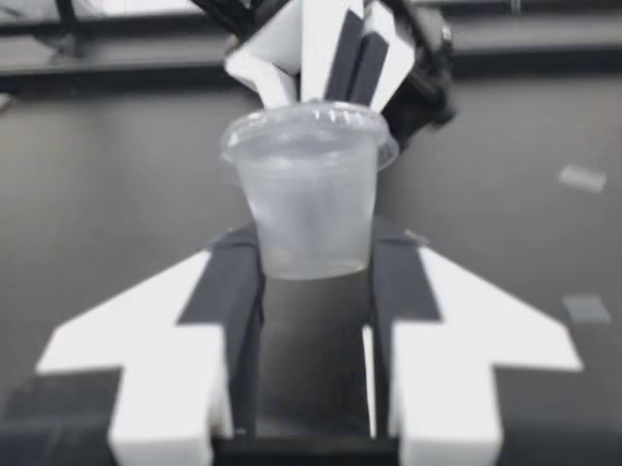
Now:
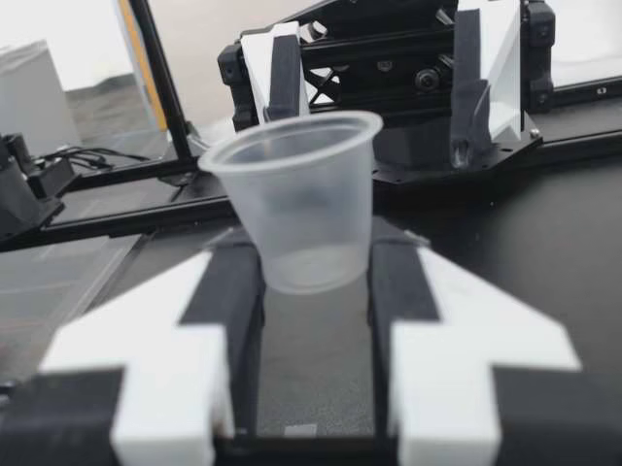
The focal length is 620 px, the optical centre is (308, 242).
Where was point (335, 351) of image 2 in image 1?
[214, 235]
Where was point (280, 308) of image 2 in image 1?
[159, 186]
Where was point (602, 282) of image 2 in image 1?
[493, 190]
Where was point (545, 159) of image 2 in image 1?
[453, 66]
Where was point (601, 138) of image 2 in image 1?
[510, 51]
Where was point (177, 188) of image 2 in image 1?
[55, 50]
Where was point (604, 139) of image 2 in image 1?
[514, 53]
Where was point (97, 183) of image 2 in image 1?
out of view
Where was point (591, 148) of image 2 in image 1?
[499, 60]
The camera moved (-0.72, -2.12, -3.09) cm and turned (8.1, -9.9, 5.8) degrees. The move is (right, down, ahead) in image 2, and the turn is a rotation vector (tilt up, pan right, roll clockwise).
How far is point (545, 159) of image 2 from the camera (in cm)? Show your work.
Match in image 1: (453, 66)
Lens distortion: small
Corrected for the turn = (453, 66) rotated by (-8.1, 9.9, -5.8) degrees = (550, 131)
Shift in y = 131 - 159 = -28 px
Pixels from centre = 131 - 242 = -111 px
Depth = (focal length * move down - pixels from centre * move ahead) / shift = (620 * (-2.12) - (-111) * (-3.09)) / (-28) = (-1314.4 - 342.99) / (-28) = -1657.39 / (-28) = 59.2 cm
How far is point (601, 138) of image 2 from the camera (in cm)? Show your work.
Match in image 1: (510, 51)
Lens distortion: small
Corrected for the turn = (510, 51) rotated by (-8.1, 9.9, -5.8) degrees = (609, 108)
Shift in y = 108 - 138 = -30 px
Pixels from centre = 108 - 242 = -134 px
Depth = (focal length * move down - pixels from centre * move ahead) / shift = (620 * (-2.12) - (-134) * (-3.09)) / (-30) = (-1314.4 - 414.06) / (-30) = -1728.46 / (-30) = 57.6 cm
